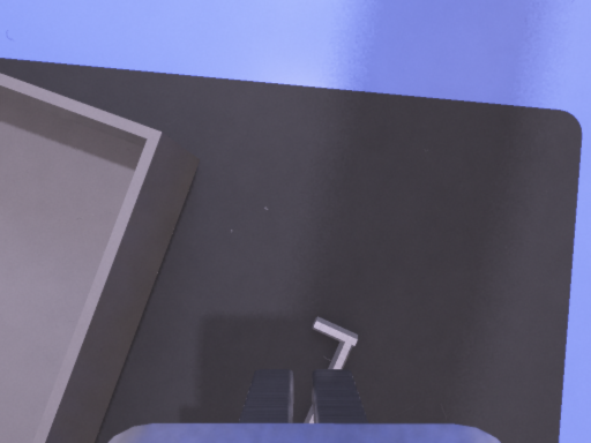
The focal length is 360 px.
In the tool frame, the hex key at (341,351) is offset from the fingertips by 1.7 cm to the right, 0.1 cm up and 3.0 cm forward.
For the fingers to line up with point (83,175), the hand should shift 9.7 cm to the left.
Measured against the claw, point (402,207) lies right.
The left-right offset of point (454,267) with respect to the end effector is 6.8 cm to the right.
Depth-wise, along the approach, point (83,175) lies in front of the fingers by 3.1 cm.
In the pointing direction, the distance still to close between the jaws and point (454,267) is 3.6 cm.
